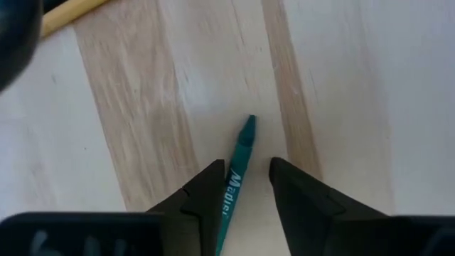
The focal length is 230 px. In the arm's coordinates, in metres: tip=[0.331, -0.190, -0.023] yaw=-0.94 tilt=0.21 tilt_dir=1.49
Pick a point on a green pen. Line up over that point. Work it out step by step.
Green pen: pixel (244, 146)
Spot straight below the gripper: (250, 170)
Gap right in the image: about -0.001 m
Gap up in the image: about 0.017 m
Image right, in the arm's axes = (cos(yaw), sin(yaw)) = (cos(-0.94), sin(-0.94)) = (0.590, -0.808)
Image up, in the arm's axes = (-sin(yaw), cos(yaw)) = (0.808, 0.590)
Move = gap right * image right + gap up * image up = -0.001 * (0.590, -0.808) + 0.017 * (0.808, 0.590) = (0.013, 0.011) m
New position = tip + move = (0.331, -0.190) + (0.013, 0.011) = (0.344, -0.179) m
Length of the move = sqrt(0.013^2 + 0.011^2) = 0.017 m
Lined up already (within 0.02 m)? 0.017 < 0.02, so yes
